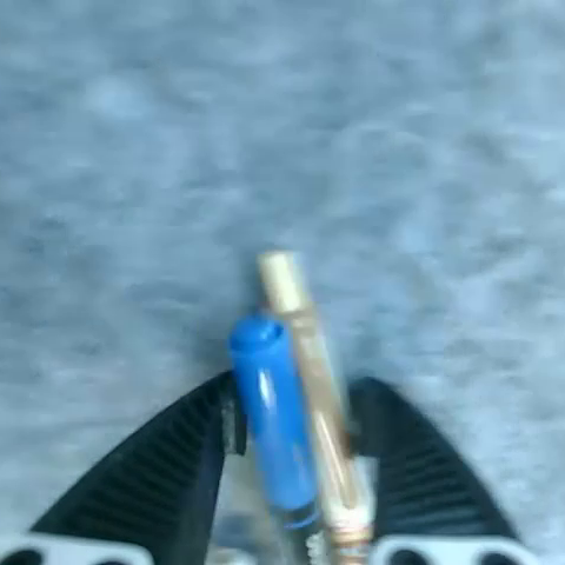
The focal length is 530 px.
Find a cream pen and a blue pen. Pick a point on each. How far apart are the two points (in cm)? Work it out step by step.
Cream pen: pixel (346, 493), depth ≈ 12.7 cm
Blue pen: pixel (267, 379), depth ≈ 11.4 cm
Gap across the image ≈ 3.5 cm
Depth gap = 12.7 − 11.4 = 1.3 cm
Total distance = √(gap across the image² + depth gap²) = √(3.5² + 1.3²) = 3.7 cm
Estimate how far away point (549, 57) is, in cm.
10.7
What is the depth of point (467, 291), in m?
0.125
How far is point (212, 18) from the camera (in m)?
0.107
